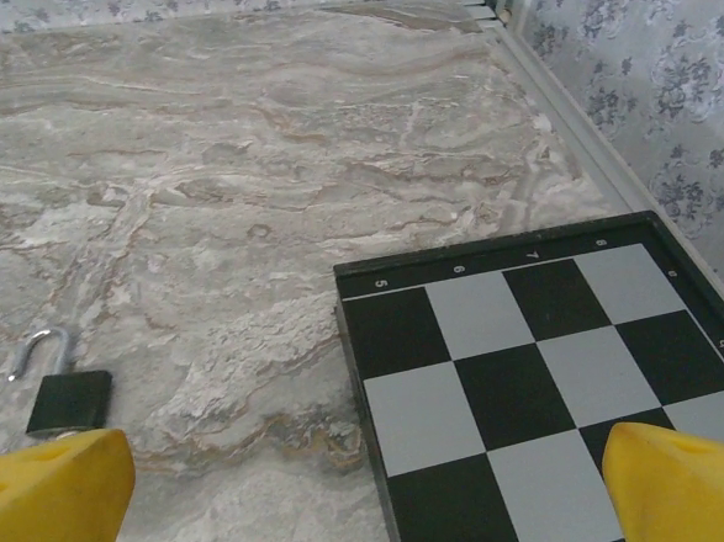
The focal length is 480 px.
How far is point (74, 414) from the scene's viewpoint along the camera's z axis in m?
0.223

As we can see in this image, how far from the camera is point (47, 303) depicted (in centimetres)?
26.6

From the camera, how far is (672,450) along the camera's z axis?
0.254 feet

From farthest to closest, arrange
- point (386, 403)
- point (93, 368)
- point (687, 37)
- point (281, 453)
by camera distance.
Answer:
point (687, 37), point (93, 368), point (281, 453), point (386, 403)

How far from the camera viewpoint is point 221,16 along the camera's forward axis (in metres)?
0.447

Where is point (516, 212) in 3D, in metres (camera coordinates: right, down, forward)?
(0.102, -0.039, 0.317)

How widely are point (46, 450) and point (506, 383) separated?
0.560ft

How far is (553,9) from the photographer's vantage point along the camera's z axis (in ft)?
1.581

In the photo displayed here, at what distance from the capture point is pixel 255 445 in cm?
22.7

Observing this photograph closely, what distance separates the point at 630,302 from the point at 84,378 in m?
0.267

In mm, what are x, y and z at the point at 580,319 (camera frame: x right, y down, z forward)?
(103, 23, 225)

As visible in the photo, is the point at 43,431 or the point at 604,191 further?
the point at 604,191

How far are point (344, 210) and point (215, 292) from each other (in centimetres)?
9.7

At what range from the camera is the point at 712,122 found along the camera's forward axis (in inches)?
13.02

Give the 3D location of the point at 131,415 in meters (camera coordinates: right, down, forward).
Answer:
(-0.112, 0.070, 0.233)

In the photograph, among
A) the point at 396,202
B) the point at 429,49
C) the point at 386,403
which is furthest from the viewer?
the point at 429,49

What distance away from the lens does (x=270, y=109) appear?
370 mm

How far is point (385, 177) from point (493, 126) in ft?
0.342

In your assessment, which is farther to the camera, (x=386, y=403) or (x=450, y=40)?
(x=450, y=40)

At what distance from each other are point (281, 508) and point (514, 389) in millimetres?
114

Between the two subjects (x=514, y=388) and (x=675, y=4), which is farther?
(x=675, y=4)

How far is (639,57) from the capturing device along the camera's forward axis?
384 millimetres

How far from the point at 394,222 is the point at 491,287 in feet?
0.310
